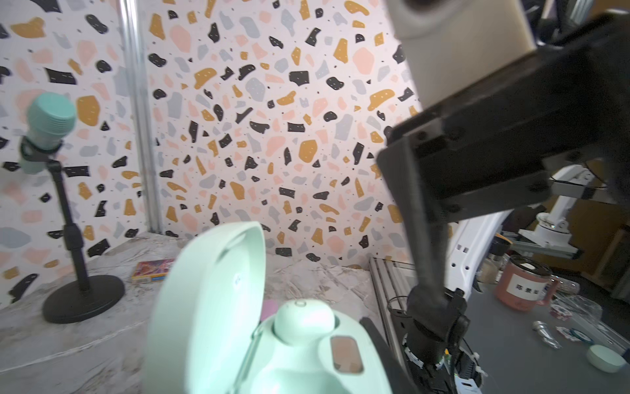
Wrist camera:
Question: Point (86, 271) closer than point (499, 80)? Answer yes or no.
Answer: No.

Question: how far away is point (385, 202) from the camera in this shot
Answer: 681 millimetres.

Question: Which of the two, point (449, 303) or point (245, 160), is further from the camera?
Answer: Point (245, 160).

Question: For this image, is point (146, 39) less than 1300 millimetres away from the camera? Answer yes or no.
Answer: Yes.

